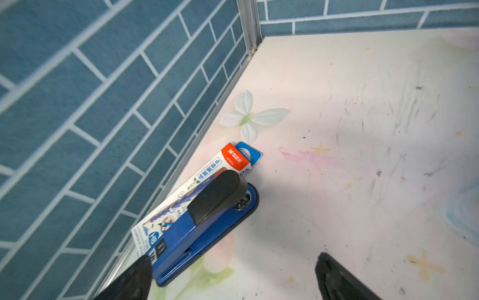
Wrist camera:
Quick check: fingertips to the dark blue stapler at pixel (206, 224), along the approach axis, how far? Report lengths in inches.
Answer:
2.8 inches.
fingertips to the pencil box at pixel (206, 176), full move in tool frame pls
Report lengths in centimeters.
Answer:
Left: 3.9 centimeters, then down: 4.2 centimeters, then forward: 14.5 centimeters.
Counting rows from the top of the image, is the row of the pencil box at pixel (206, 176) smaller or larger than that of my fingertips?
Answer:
Smaller.
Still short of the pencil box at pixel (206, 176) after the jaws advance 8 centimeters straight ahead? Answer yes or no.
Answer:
Yes.
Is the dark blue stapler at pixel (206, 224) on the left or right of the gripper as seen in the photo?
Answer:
Left.
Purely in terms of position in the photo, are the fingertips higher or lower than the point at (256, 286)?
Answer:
Higher.
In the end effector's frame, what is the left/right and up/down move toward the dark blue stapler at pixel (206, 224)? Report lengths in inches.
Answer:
Left: 1.1 inches, then down: 2.0 inches.
